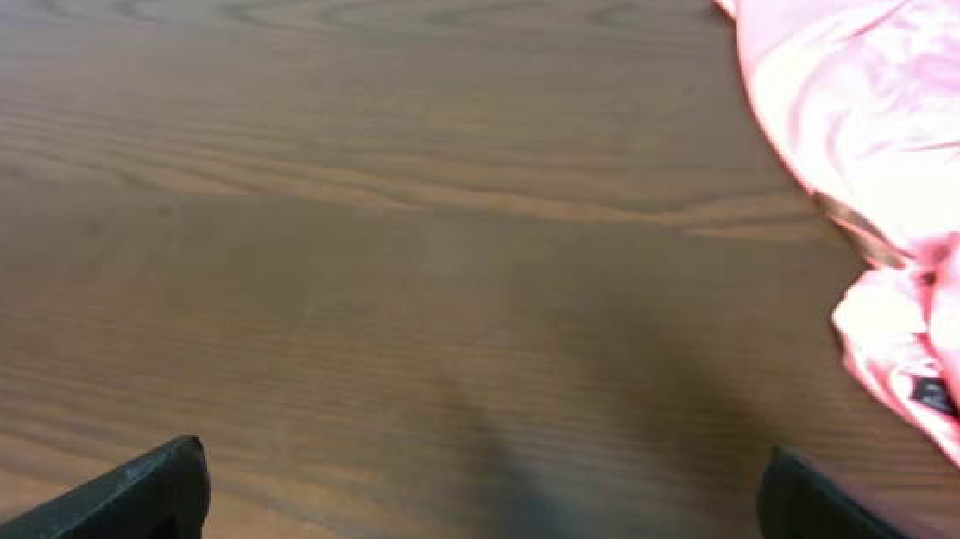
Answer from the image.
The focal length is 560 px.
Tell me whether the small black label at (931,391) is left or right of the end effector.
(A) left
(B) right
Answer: B
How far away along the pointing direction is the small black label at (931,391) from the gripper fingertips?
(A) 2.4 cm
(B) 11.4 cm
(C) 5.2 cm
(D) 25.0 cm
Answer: B
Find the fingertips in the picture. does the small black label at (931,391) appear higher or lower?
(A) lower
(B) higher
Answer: B
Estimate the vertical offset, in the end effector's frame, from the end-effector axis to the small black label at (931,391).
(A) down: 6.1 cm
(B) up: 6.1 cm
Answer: A
